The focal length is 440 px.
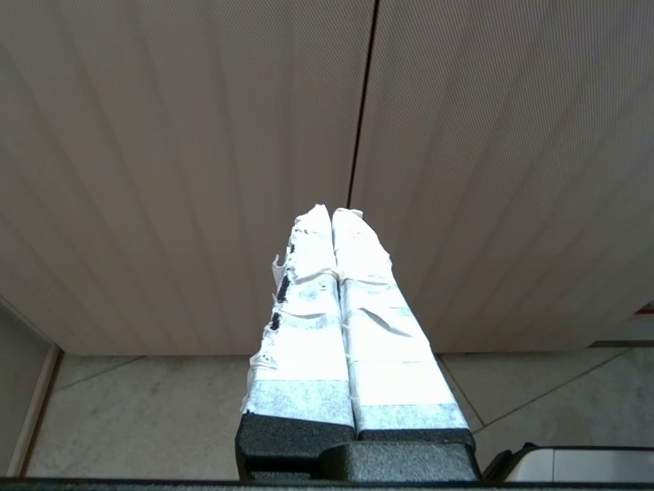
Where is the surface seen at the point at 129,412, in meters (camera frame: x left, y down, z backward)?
(0.321, 0.271, -0.695)

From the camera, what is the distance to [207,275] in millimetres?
501

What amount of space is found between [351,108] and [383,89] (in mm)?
26

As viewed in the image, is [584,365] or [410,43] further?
[584,365]

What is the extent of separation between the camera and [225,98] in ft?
1.01

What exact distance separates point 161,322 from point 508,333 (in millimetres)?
505

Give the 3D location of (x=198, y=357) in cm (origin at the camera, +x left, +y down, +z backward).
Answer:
(22.4, 19.5, -76.1)

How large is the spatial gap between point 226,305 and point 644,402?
701 millimetres

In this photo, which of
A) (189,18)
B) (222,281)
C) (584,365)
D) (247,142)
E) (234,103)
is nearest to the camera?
(189,18)

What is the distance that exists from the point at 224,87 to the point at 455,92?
15.9 centimetres

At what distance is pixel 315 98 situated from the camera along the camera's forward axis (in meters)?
0.31

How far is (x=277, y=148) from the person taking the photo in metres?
0.35

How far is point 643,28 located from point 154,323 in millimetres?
589

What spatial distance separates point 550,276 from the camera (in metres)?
0.54

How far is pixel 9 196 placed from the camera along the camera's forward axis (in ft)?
1.25

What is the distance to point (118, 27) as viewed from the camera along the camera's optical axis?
0.858ft

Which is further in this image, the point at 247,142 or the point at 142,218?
the point at 142,218

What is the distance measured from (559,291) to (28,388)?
779mm

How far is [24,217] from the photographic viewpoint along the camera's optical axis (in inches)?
15.88

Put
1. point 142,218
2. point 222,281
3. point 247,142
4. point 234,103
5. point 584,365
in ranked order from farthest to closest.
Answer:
point 584,365 > point 222,281 > point 142,218 > point 247,142 > point 234,103

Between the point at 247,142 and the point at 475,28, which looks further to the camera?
the point at 247,142

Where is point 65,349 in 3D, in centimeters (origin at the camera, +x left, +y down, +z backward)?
(41.5, 16.5, -67.4)

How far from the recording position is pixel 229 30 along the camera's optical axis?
0.877 ft
